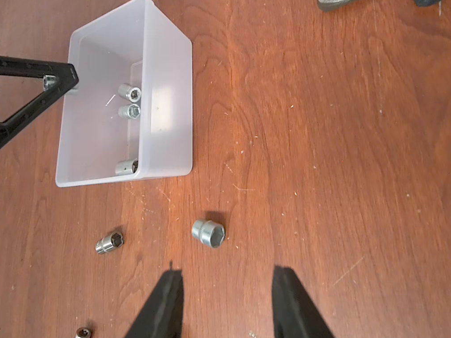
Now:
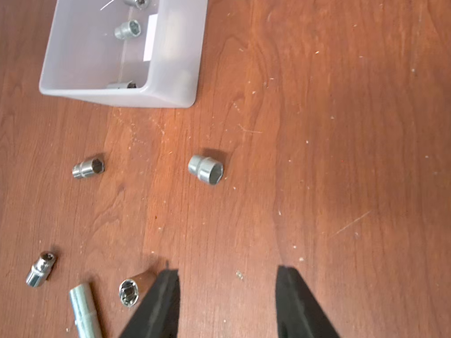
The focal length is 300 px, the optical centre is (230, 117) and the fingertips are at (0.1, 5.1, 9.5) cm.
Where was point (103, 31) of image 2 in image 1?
[108, 116]
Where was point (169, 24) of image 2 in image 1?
[154, 108]
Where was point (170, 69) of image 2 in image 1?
[162, 147]
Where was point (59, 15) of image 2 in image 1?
[66, 114]
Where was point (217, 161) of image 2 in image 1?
[217, 224]
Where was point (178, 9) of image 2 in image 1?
[161, 91]
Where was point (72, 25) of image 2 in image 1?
[79, 121]
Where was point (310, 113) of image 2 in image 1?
[294, 165]
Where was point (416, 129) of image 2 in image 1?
[393, 168]
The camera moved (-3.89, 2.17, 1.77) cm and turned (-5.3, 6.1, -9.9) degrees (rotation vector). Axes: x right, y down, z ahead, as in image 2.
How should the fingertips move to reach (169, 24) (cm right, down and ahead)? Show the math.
In image 1: (154, 108)
Lens distortion: small
Corrected for the turn = (154, 108) rotated by (5.3, -6.1, 9.9) degrees = (123, 63)
Parallax in x = 123 − 169 = -46 px
Pixels from centre = 123 − 230 = -107 px
Depth = (focal length × move right − pixels from centre × move ahead) ÷ parallax = (300 × (-3.89) − (-107) × 1.77) ÷ (-46) = (-1167 − (-189.39)) ÷ (-46) = -977.61 ÷ (-46) = 21.3 cm
Right of the camera ≈ -4.3 cm
Down from the camera ≈ -6.2 cm
Offset = (right, down, depth) − fingertips = (-4.3, -6.2, 21.3) − (0.1, 5.1, 9.5) = (-4.4, -11.3, 11.8) cm
If I closed now, would that point be between the fingertips? no
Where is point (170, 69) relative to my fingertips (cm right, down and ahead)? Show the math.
In image 1: (162, 147)
Lens distortion: small
Corrected for the turn = (162, 147) rotated by (5.3, -6.1, 9.9) degrees = (126, 104)
Parallax in x = 126 − 170 = -44 px
Pixels from centre = 126 − 230 = -104 px
Depth = (focal length × move right − pixels from centre × move ahead) ÷ parallax = (300 × (-3.89) − (-104) × 1.77) ÷ (-44) = (-1167 − (-184.08)) ÷ (-44) = -982.92 ÷ (-44) = 22.3 cm
Right of the camera ≈ -4.4 cm
Down from the camera ≈ -3.4 cm
Offset = (right, down, depth) − fingertips = (-4.4, -3.4, 22.3) − (0.1, 5.1, 9.5) = (-4.5, -8.5, 12.8) cm
If I closed now, would that point be between the fingertips? no
